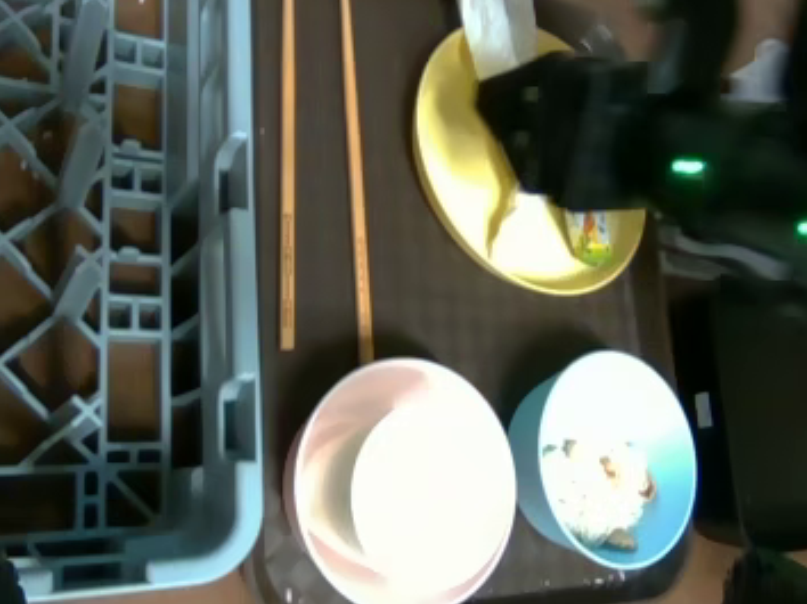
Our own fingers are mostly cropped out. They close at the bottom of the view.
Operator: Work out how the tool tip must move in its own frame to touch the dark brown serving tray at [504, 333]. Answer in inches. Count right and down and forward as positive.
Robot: 3.5, 5.2, 13.2
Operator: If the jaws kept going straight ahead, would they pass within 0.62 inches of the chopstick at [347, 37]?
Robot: No.
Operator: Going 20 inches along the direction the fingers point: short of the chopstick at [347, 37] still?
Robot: No.
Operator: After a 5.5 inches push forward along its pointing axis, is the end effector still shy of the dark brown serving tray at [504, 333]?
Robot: Yes.
